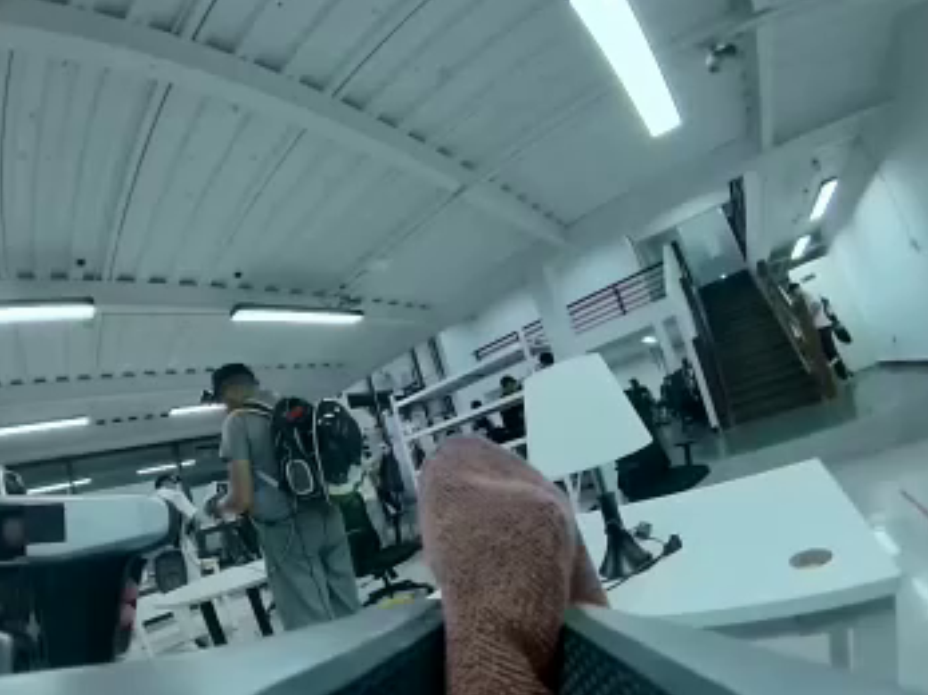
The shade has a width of 171 mm.
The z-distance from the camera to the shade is 626 mm.
